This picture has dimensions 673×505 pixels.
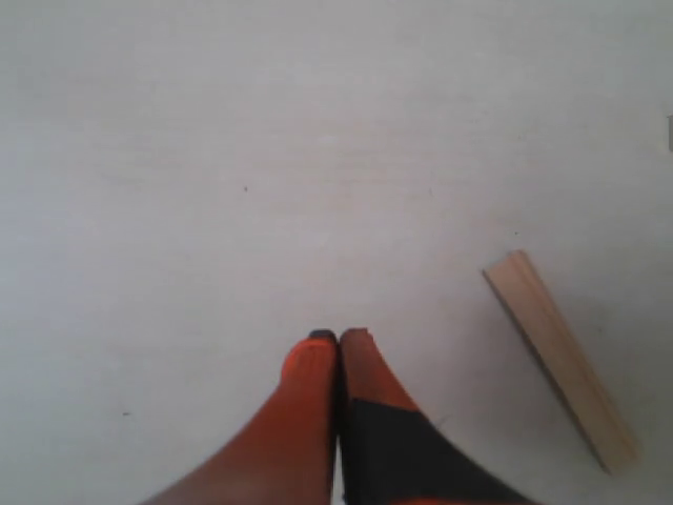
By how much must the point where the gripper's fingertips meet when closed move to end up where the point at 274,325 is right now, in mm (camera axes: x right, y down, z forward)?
(-27, 9, 102)

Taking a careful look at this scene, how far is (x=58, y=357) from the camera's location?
0.672 ft

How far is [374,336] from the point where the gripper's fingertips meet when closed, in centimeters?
11.2

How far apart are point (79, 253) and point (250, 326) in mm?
75

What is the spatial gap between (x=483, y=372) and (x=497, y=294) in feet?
0.120

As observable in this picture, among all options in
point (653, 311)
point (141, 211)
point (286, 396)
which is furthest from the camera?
point (653, 311)

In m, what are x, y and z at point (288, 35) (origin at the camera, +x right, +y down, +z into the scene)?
(-0.020, -0.086, 0.231)

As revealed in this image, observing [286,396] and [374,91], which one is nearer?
[286,396]

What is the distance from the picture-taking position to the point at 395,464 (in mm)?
68

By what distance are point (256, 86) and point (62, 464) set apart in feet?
0.561

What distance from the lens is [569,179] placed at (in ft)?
0.829

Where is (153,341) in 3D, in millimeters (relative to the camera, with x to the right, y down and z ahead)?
(-74, 46, 212)

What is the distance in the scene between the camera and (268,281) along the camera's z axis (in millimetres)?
222

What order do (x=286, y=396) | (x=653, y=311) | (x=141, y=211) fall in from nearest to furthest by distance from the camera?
(x=286, y=396) → (x=141, y=211) → (x=653, y=311)

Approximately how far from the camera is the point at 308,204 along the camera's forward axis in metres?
0.227

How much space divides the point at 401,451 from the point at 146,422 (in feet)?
0.555

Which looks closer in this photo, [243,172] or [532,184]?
[243,172]

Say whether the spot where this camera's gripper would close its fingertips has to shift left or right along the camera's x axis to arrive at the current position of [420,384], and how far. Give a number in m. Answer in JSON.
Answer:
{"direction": "right", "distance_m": 0.037}

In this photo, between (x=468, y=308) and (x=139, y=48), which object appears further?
(x=468, y=308)

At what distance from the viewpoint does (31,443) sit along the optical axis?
201 mm

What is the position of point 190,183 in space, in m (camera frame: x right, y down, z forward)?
(-0.060, -0.019, 0.218)

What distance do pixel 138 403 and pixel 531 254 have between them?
185 millimetres

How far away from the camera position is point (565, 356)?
243mm

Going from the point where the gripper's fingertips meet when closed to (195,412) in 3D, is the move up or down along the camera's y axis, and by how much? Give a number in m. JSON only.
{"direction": "down", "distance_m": 0.043}

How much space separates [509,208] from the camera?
0.246m

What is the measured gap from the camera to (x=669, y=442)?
0.254 m

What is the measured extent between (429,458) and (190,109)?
0.187m
